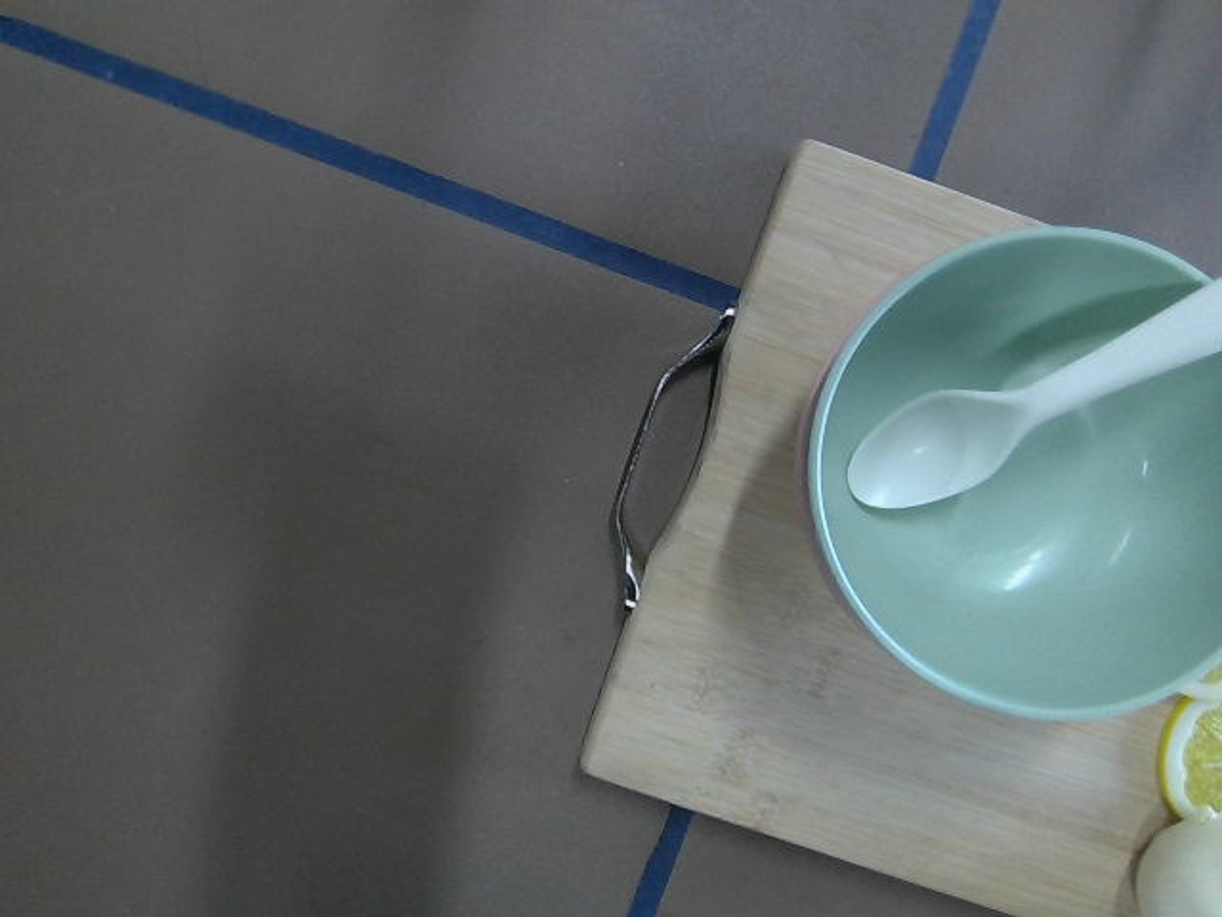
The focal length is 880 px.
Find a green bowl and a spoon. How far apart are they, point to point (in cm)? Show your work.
Green bowl: at (1051, 593), depth: about 28.5 cm
Spoon: at (944, 444), depth: about 28.0 cm
Difference across the image: about 6.0 cm
Depth difference = 28.5 - 28.0 = 0.5 cm
Total distance = sqrt(difference across the image^2 + depth difference^2) = sqrt(6.0^2 + 0.5^2) = 6.0 cm
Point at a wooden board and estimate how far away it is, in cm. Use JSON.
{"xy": [753, 707], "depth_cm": 31.6}
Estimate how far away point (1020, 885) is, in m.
0.32
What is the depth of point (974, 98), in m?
0.32
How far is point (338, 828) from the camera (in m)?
0.32
